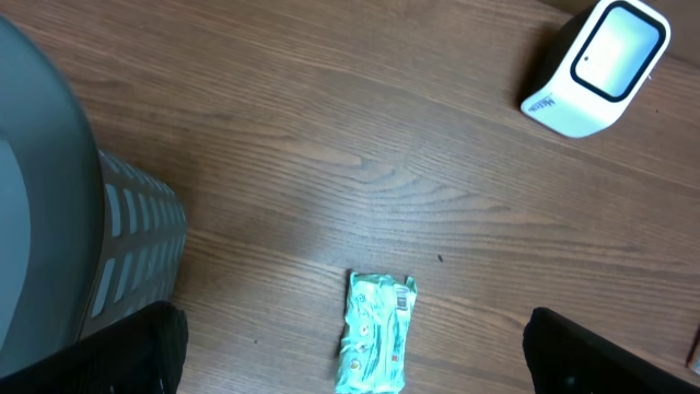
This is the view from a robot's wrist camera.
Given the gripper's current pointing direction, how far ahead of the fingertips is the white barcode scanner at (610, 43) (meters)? 0.320 meters.
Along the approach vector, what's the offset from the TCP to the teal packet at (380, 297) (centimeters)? 21.7 centimeters.
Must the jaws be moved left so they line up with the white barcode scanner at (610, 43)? No.
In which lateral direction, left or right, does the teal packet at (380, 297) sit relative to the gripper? Right.
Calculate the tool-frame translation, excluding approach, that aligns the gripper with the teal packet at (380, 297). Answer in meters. Right by 0.030 meters, down by 0.184 meters.
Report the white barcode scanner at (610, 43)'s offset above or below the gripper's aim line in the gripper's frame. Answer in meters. Up by 0.056 meters.
